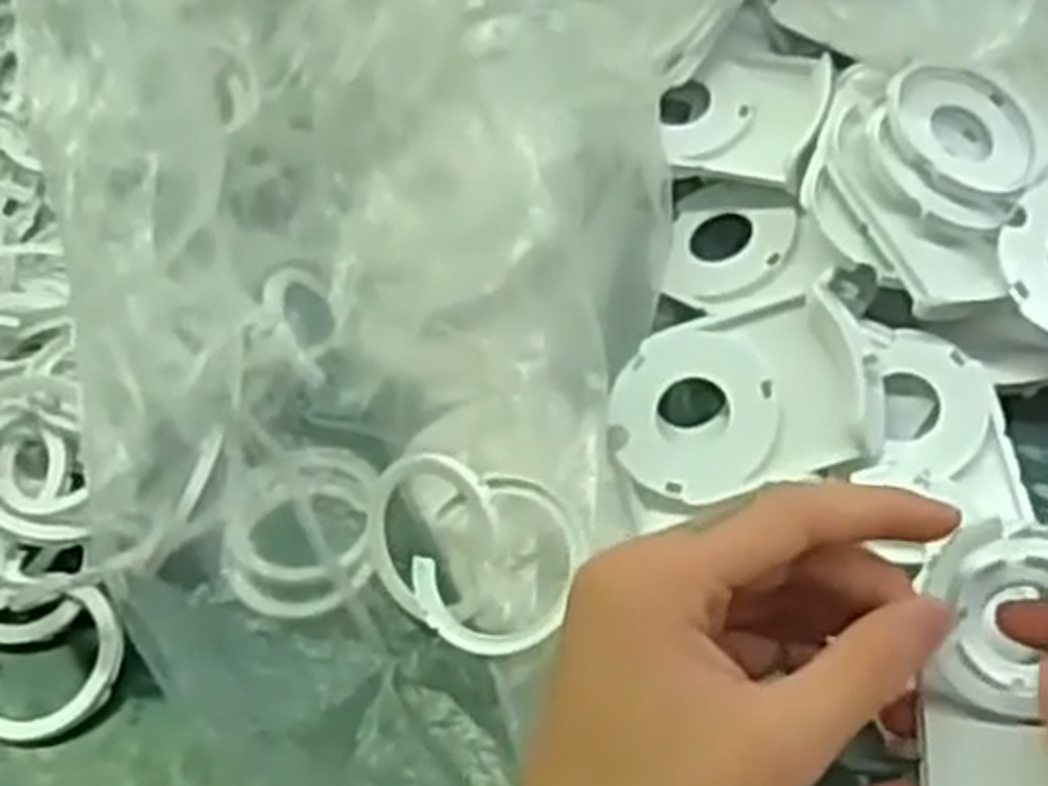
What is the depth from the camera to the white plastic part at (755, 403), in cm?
41.8
